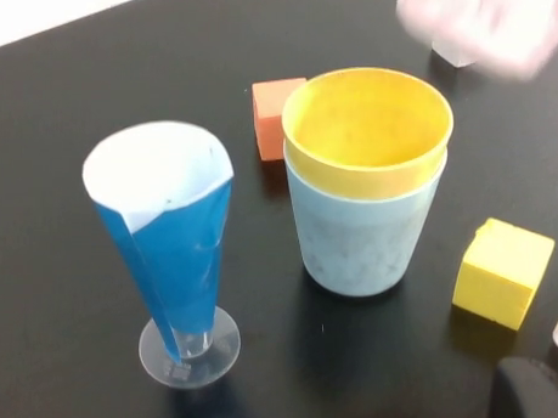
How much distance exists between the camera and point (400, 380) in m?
0.362

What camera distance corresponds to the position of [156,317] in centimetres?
34.6

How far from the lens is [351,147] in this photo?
15.26 inches

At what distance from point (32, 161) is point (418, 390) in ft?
0.964

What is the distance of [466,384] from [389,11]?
1.191 feet

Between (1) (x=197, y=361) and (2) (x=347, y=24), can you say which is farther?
(2) (x=347, y=24)

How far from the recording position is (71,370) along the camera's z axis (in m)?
0.371

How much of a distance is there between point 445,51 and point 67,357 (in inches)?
14.07

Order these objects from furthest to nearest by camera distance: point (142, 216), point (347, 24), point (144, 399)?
point (347, 24) → point (144, 399) → point (142, 216)

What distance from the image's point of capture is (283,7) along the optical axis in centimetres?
63.4

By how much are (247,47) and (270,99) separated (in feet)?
0.436

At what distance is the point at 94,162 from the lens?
290mm

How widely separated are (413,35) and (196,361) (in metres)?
0.343

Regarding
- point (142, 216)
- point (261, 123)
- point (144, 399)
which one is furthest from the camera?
point (261, 123)

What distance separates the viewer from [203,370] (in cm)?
36.6

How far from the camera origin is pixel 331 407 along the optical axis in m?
0.352

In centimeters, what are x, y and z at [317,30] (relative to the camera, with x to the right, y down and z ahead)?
(3.1, -14.4, 60.4)

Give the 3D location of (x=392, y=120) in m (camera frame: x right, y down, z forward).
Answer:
(0.057, -0.045, 0.375)

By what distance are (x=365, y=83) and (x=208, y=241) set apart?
4.96 inches

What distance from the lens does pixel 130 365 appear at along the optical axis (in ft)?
1.223

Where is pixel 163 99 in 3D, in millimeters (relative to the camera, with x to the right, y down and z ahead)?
(-84, -80, 541)

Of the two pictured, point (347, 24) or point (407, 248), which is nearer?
point (407, 248)

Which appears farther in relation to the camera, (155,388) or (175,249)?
(155,388)
